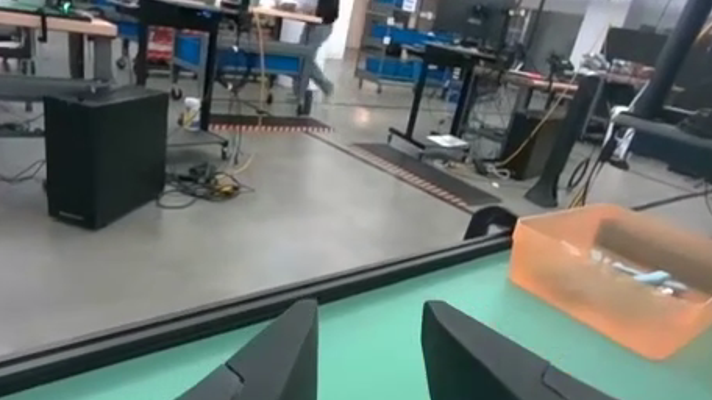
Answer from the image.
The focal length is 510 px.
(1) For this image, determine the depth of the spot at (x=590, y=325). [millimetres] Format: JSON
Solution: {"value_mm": 497}
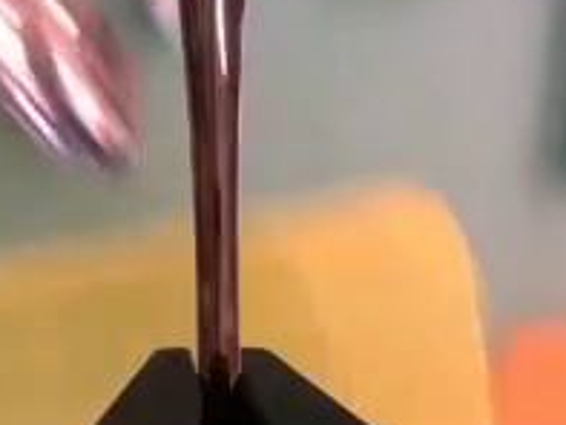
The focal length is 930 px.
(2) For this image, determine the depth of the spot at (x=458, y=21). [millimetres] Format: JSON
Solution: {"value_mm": 304}
